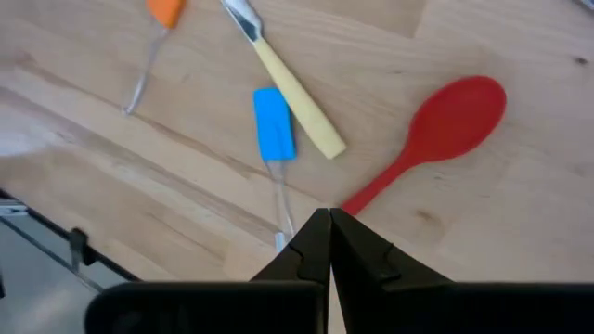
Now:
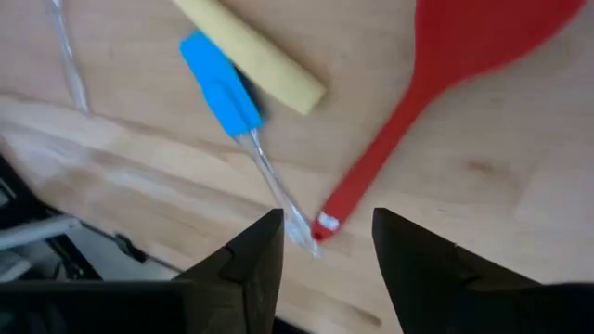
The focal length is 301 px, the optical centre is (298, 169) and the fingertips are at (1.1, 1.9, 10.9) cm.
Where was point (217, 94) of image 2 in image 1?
[269, 131]
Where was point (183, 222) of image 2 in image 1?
[170, 225]
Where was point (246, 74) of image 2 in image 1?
[300, 126]
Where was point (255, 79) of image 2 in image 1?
[306, 129]
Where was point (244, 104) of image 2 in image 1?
[286, 142]
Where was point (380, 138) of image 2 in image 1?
[372, 185]
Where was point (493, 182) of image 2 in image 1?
[429, 227]
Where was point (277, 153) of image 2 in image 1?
[293, 181]
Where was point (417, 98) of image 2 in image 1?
[402, 165]
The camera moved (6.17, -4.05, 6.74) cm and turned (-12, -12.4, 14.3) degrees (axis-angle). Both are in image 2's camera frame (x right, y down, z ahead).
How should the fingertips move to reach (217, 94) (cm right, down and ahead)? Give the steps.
Same point in image 1: (269, 131)
Lens distortion: small
Without the rotation = (269, 131) rotated by (12, 12.4, -14.3) degrees = (317, 65)
Shift in x = 317 − 217 = 100 px
Pixels from centre = 317 − 298 = 19 px
Depth = (focal length × move right − pixels from centre × move ahead) / shift = (301 × 6.17 − 19 × 6.74) / 100 = (1857.17 − 128.06) / 100 = 1729.11 / 100 = 17.3 cm
Right of the camera = (x − centre x) × depth / focal length = (217 − 298) × 17.3 / 301 = -4.7 cm
Down from the camera = (y − centre y) × depth / focal length = (94 − 169) × 17.3 / 301 = -4.3 cm
From the fingertips = (right, down, depth) − fingertips = (-4.7, -4.3, 17.3) − (1.1, 1.9, 10.9) = (-5.8, -6.2, 6.4) cm
Between the fingers? no
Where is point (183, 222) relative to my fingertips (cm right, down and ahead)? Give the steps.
Same point in image 1: (170, 225)
Lens distortion: small
Without the rotation = (170, 225) rotated by (12, 12.4, -14.3) degrees = (252, 180)
Shift in x = 252 − 183 = 69 px
Pixels from centre = 252 − 298 = -46 px
Depth = (focal length × move right − pixels from centre × move ahead) / shift = (301 × 6.17 − (-46) × 6.74) / 69 = (1857.17 − (-310.04)) / 69 = 2167.21 / 69 = 31.4 cm
Right of the camera = (x − centre x) × depth / focal length = (183 − 298) × 31.4 / 301 = -12.0 cm
Down from the camera = (y − centre y) × depth / focal length = (222 − 169) × 31.4 / 301 = 5.5 cm
From the fingertips = (right, down, depth) − fingertips = (-12.0, 5.5, 31.4) − (1.1, 1.9, 10.9) = (-13.1, 3.6, 20.5) cm
Between the fingers? no
